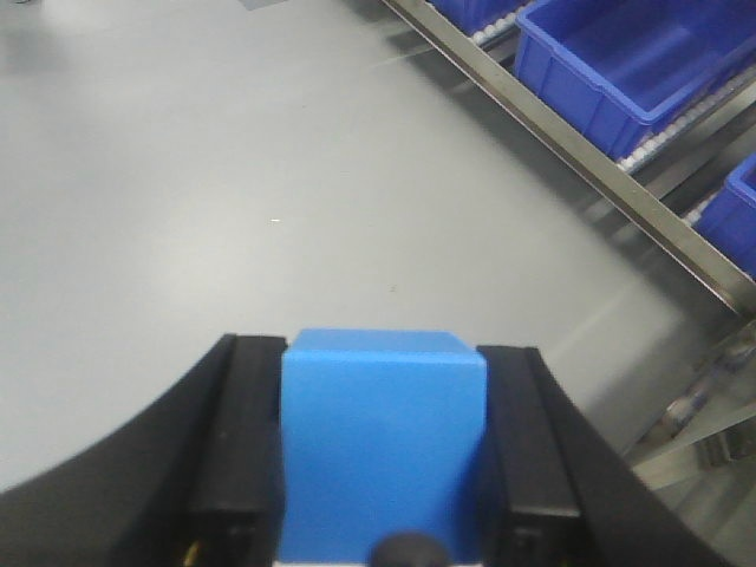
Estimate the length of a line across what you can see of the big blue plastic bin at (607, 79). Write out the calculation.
Actual size: about 43.0 cm
Edges: (519, 79), (729, 79)
Size in pixels = 729 - 519 = 210 px
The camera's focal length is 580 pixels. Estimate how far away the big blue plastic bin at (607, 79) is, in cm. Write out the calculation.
Distance = focal length * actual size / size in pixels = 580 * 43.0 / 210 = 118.8 cm
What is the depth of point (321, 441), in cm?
10.9
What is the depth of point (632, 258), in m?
1.380
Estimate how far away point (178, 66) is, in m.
1.500
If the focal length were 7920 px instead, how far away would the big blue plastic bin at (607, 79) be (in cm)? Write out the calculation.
Distance = focal length * actual size / size in pixels = 7920 * 43.0 / 210 = 1621.7 cm
